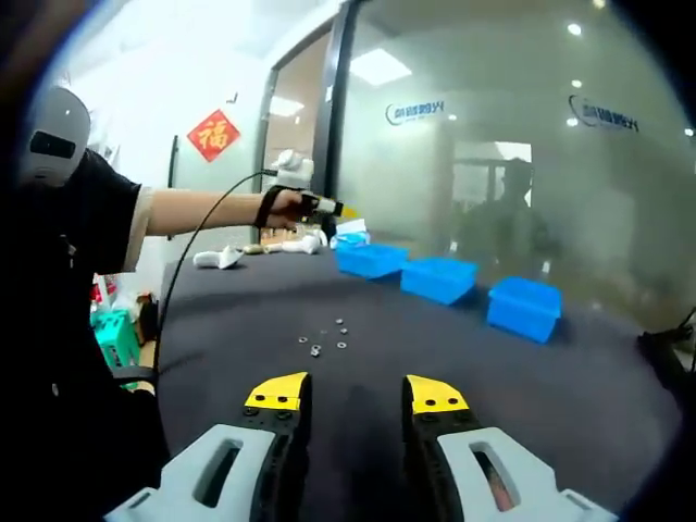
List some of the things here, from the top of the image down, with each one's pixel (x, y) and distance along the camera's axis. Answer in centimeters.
blue plastic bin: [367, 261], 50.7 cm
blue plastic bin: [443, 281], 38.0 cm
blue plastic bin: [529, 309], 25.8 cm

